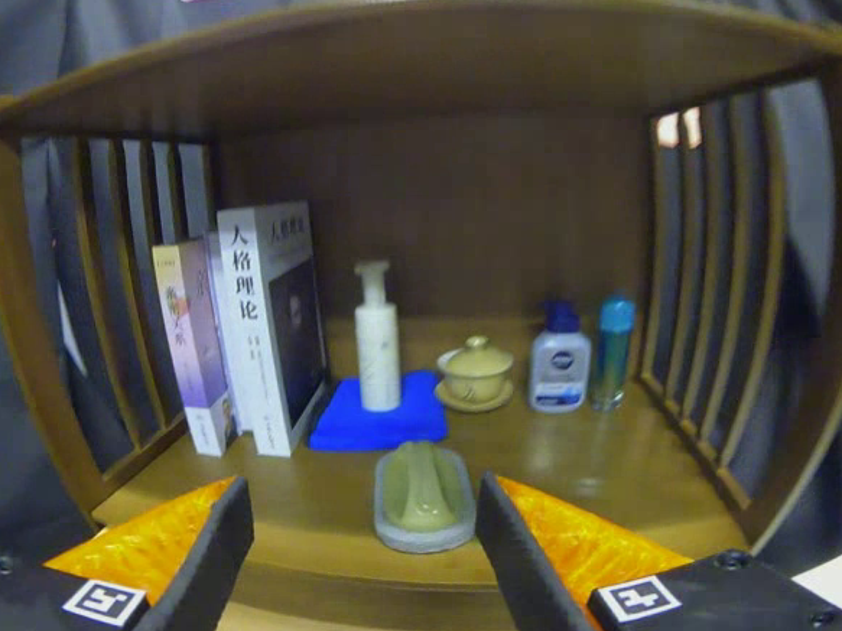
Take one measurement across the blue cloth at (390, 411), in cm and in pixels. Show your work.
Physical span ~ 12.7 cm
Edge pixels: (319, 420), (440, 406)
Span in pixels = sqrt((440 - 319)**2 + (420 - 406)**2) = 122 px
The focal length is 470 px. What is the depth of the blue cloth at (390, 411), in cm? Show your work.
Distance from the camera = focal length * physical span / span in pixels = 470 * 12.7 / 122 = 48.9 cm
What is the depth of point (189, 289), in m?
0.417
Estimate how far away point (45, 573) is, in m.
0.062
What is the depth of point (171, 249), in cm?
39.6
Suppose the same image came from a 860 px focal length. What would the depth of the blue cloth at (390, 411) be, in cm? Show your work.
Distance from the camera = focal length * physical span / span in pixels = 860 * 12.7 / 122 = 89.5 cm
